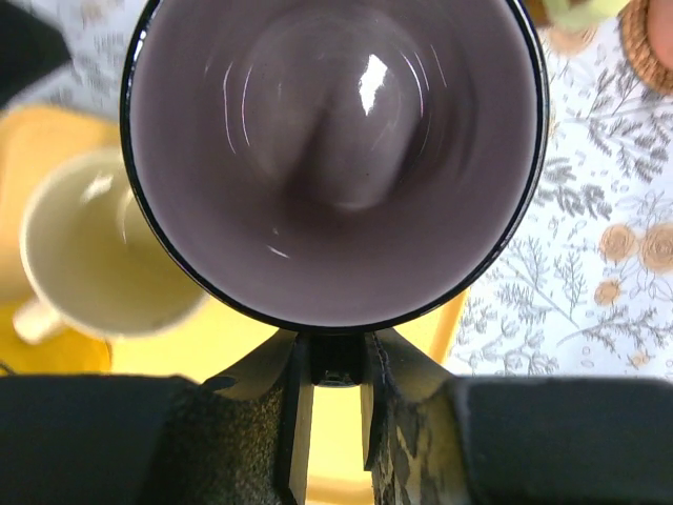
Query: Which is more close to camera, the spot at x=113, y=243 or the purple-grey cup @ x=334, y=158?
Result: The purple-grey cup @ x=334, y=158.
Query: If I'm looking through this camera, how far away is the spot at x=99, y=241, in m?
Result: ~0.199 meters.
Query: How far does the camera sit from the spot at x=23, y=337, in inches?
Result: ~7.2 inches.
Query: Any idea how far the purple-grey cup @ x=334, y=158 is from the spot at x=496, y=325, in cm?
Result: ~21.9 centimeters.
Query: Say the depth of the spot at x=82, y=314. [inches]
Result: ~6.8 inches.
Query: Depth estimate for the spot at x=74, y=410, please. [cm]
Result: ~3.2 centimeters.
